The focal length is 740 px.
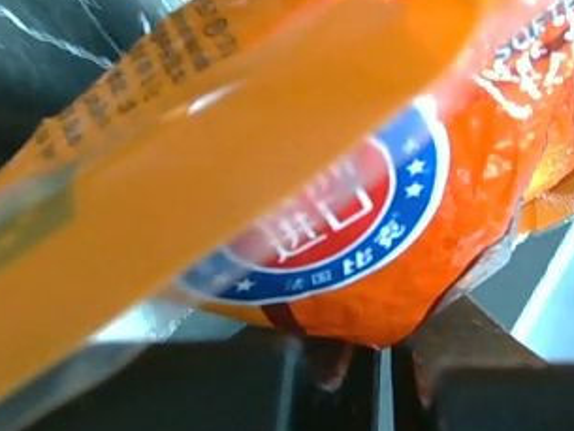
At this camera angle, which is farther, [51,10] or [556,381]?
[51,10]

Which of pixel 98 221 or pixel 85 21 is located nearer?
pixel 98 221

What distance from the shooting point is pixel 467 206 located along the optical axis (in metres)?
0.08

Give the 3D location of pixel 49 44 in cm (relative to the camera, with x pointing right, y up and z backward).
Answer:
(-8.0, 5.8, -25.7)

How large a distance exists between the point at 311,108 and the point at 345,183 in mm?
11

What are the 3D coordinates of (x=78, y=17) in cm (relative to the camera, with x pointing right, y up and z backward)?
(-7.2, 6.9, -26.1)

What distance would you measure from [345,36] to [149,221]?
2.6 centimetres

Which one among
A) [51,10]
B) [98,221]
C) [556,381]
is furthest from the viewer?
[51,10]

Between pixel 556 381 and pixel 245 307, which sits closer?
pixel 556 381

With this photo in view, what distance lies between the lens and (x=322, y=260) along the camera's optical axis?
0.272 feet

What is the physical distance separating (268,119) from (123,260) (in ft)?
0.06

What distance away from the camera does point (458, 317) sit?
90 millimetres

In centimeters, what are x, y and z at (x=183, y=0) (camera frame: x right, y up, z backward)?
(-3.9, 8.2, -28.2)

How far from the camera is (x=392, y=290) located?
86 millimetres

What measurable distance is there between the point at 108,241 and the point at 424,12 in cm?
3.7

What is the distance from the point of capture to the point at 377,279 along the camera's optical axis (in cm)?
8.5

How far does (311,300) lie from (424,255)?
0.01 m

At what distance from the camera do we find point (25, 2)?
9.91 inches

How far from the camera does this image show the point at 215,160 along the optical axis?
7.1 centimetres

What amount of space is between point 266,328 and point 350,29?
3.7cm

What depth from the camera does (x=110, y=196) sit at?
0.07 m

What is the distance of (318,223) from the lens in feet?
0.26

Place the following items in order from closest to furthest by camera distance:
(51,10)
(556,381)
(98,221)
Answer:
(556,381)
(98,221)
(51,10)
